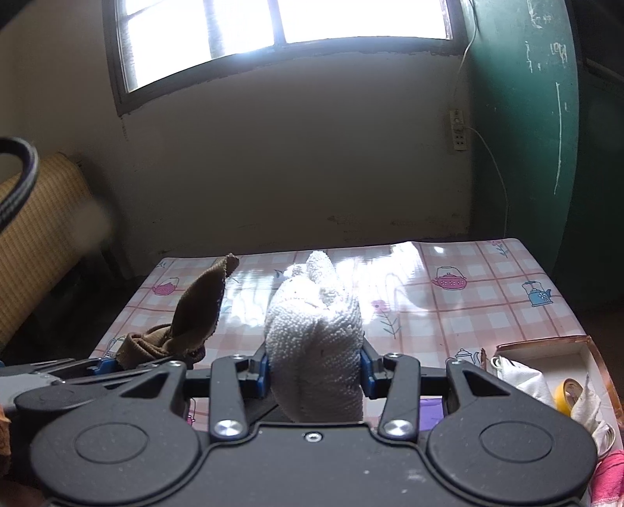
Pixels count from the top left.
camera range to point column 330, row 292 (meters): 0.13
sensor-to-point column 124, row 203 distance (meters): 1.08
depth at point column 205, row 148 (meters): 0.97
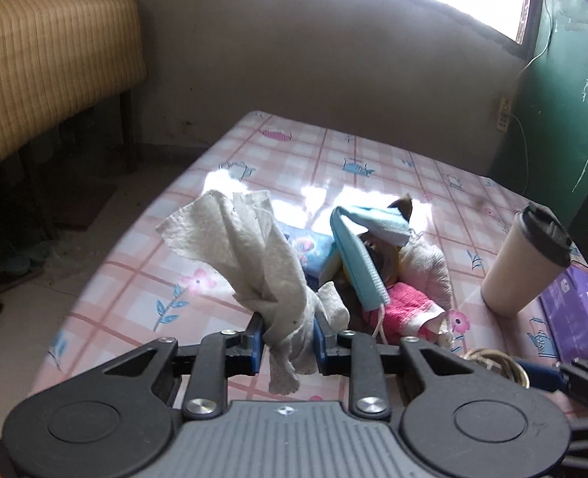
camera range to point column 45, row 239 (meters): 0.71
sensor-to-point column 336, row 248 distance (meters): 0.24
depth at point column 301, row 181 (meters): 0.41
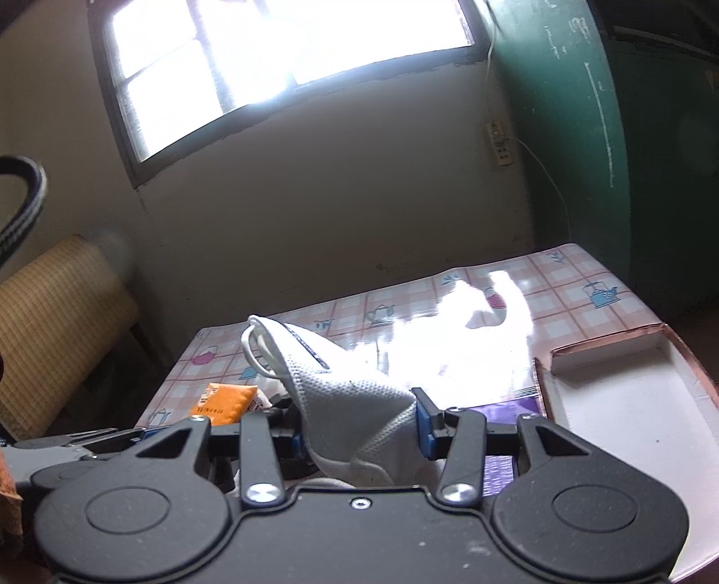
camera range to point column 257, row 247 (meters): 1.15
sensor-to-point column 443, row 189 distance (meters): 1.06
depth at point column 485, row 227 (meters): 1.12
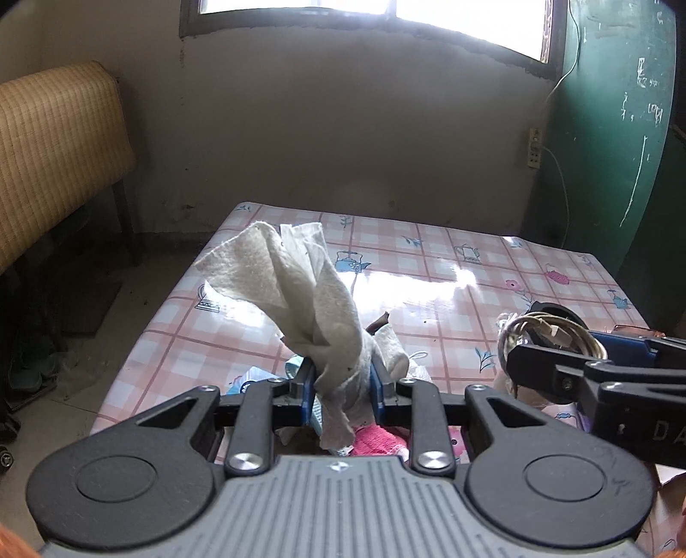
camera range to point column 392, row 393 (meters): 0.10
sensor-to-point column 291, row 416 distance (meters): 0.10
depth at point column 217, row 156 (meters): 1.00
